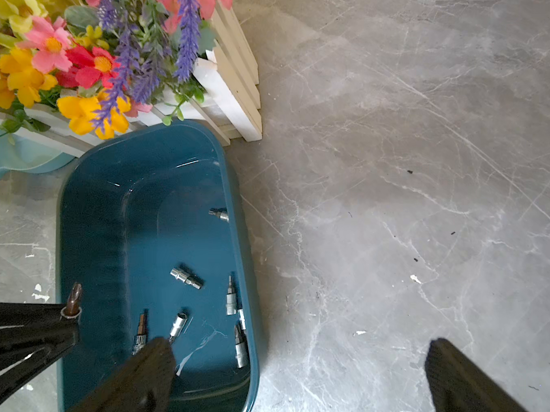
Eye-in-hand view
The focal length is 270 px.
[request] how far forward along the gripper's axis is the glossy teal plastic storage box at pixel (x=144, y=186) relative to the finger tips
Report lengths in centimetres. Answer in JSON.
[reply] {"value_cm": 22.0}
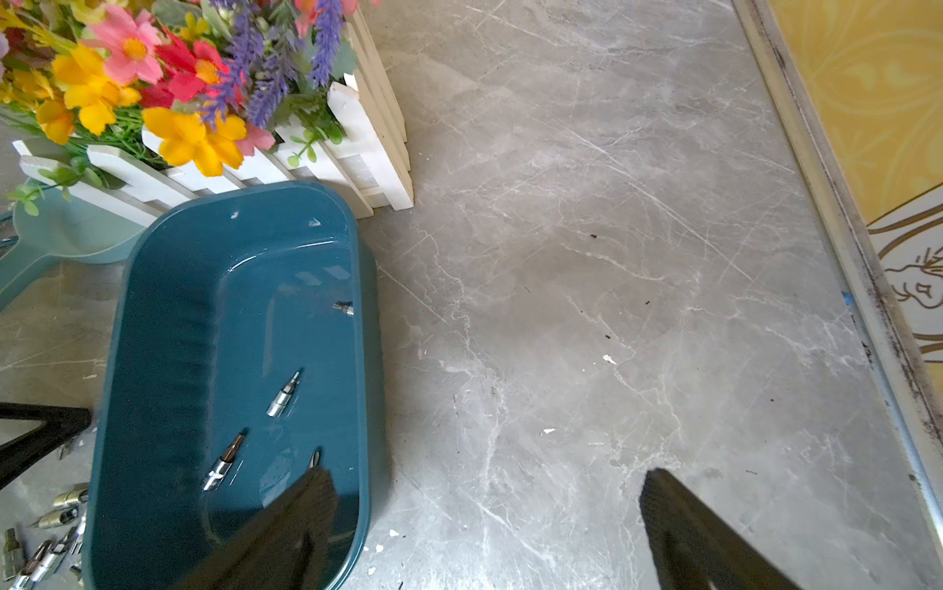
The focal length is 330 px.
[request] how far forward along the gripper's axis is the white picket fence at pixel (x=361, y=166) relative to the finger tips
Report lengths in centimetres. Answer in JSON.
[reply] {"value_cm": 19.6}
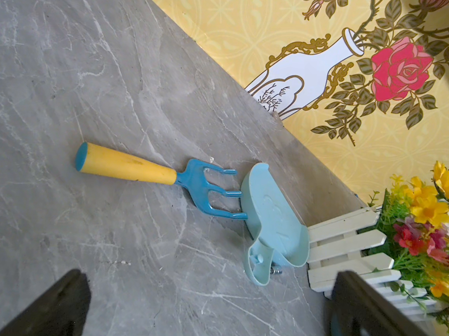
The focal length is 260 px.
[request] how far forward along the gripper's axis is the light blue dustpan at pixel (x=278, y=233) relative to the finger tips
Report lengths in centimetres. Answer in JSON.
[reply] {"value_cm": 23.0}
